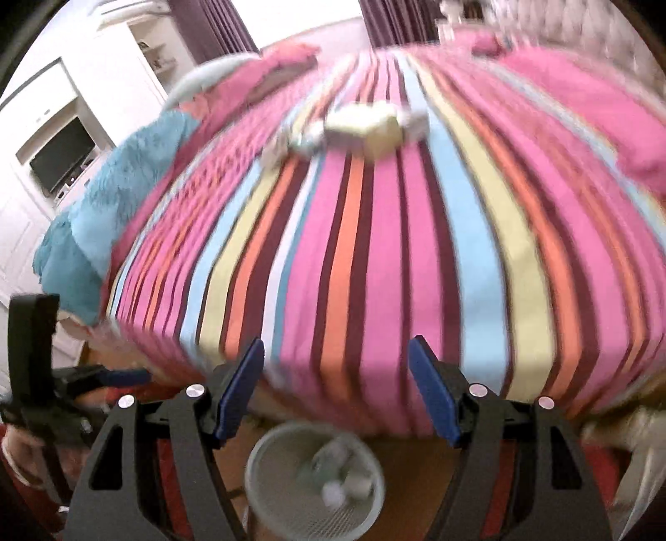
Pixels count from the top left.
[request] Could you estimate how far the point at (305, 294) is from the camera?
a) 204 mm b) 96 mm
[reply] a
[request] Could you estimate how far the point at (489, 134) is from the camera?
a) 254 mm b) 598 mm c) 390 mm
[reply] a
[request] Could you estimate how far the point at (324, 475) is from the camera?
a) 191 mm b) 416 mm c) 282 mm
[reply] b
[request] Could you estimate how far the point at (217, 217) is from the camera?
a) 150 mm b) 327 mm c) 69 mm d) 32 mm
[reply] b
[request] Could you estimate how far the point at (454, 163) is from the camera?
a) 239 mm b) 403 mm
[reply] a
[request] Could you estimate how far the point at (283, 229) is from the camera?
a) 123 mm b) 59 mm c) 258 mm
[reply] c
